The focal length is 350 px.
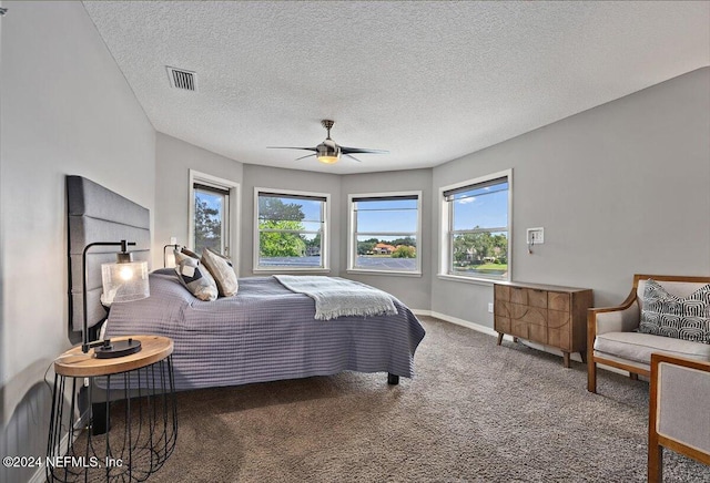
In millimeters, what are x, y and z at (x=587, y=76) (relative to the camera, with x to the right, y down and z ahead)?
(1829, -1296, 2746)

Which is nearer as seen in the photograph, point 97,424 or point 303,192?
point 97,424

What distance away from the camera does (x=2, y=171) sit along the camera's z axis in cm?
131

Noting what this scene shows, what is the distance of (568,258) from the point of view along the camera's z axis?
3.61m

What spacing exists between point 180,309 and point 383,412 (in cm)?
146

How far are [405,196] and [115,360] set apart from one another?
4985mm

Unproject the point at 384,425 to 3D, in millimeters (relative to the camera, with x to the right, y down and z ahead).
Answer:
(179, 1127, 2129)

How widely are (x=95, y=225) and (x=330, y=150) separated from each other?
2.05 m

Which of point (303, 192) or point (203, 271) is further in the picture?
point (303, 192)

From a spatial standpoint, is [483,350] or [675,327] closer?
[675,327]

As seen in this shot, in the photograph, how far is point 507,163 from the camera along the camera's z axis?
14.3 ft

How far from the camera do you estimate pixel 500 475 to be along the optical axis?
168 centimetres

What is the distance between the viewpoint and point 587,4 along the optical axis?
1.93m

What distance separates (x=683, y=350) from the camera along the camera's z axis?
217 cm

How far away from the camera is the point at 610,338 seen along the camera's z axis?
2.53m

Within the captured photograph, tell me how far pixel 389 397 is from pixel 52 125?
8.40 ft

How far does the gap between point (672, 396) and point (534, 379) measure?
150 centimetres

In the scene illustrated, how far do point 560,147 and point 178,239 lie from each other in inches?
177

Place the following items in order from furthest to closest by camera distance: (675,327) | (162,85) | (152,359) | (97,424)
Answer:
(162,85) → (675,327) → (97,424) → (152,359)

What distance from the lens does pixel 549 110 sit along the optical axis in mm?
3422

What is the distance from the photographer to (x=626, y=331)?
2793 millimetres

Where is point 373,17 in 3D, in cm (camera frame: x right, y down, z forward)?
(11, -132, 205)

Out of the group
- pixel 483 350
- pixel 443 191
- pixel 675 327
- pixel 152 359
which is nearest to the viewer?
pixel 152 359
